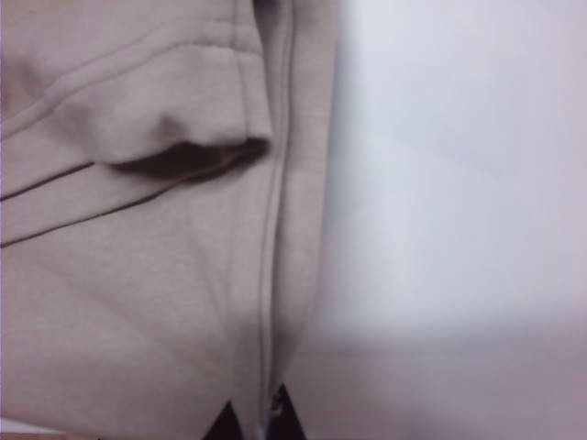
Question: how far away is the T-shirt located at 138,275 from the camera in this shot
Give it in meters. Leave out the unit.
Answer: 0.155

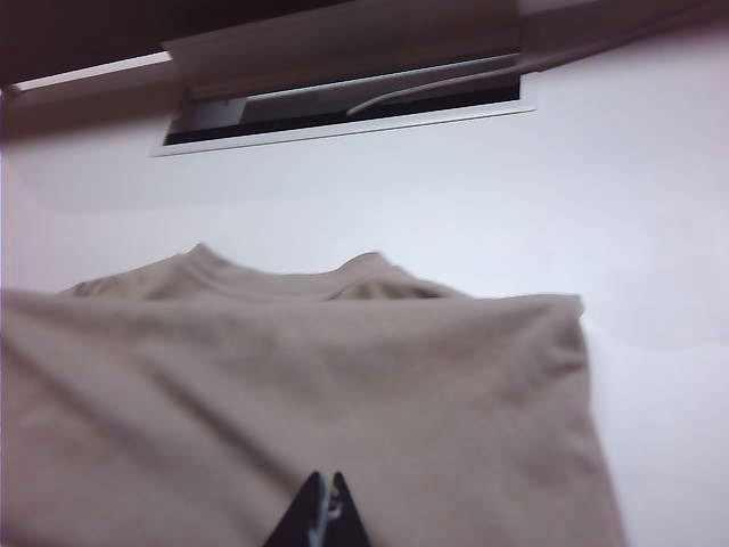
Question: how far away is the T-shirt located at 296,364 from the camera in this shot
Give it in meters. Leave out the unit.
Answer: 0.369

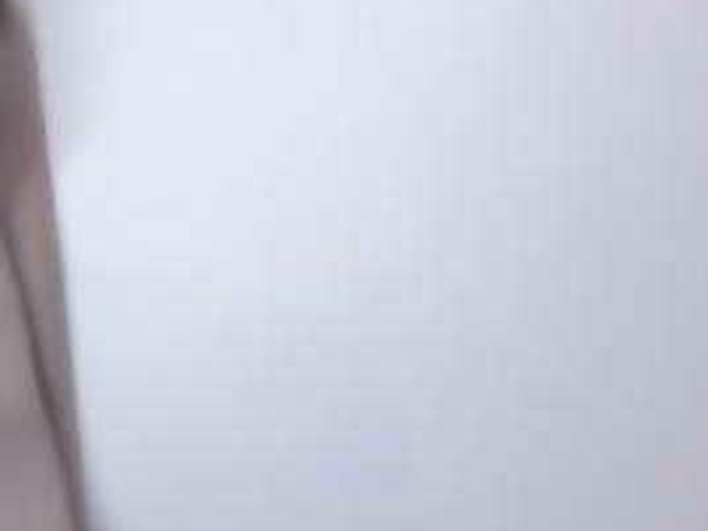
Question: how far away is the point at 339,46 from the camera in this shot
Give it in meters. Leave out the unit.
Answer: 0.116

